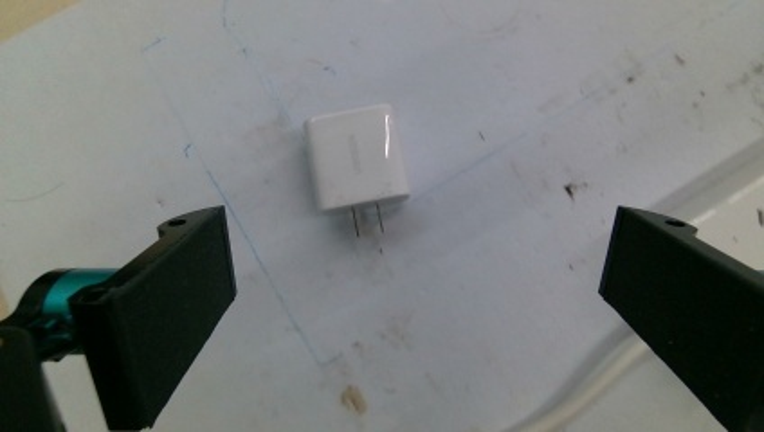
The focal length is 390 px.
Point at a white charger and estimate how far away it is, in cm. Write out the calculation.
Location: (354, 143)
Edge pixels: (315, 180), (402, 164)
Span in pixels = √((402 - 315)² + (180 - 164)²) = 88 px
True span ≈ 4.3 cm
Distance from the camera = focal length · true span / span in pixels = 390 · 4.3 / 88 = 19.1 cm
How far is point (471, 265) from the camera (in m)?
0.21
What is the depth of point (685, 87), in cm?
22.6
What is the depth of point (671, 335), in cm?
7.9
